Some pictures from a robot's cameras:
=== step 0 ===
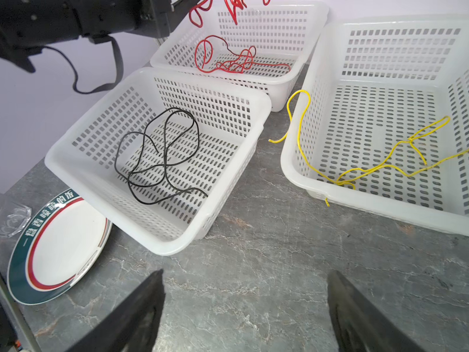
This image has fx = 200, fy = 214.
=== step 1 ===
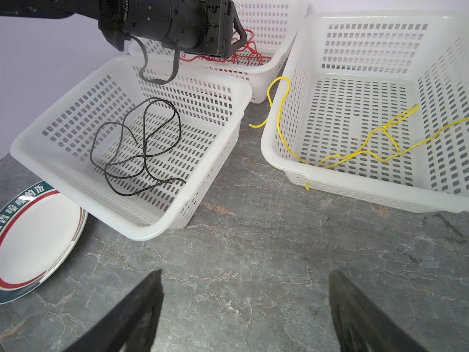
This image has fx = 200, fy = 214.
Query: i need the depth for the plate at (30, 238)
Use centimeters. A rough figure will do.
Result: 37
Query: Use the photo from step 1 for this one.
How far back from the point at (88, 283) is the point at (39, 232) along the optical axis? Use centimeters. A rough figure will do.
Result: 6
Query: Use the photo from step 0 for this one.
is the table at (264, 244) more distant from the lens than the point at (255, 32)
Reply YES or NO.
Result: NO.
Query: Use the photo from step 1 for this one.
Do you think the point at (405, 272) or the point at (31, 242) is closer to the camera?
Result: point at (405, 272)
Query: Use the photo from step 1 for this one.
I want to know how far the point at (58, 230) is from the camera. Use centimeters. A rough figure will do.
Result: 37
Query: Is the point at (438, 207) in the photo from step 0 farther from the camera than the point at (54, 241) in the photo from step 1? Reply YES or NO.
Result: NO.
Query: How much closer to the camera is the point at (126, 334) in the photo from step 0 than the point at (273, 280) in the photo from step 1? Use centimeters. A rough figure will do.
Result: 19
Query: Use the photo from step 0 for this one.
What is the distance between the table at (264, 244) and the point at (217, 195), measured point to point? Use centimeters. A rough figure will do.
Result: 12
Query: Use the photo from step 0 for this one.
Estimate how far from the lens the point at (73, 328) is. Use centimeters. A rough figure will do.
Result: 32
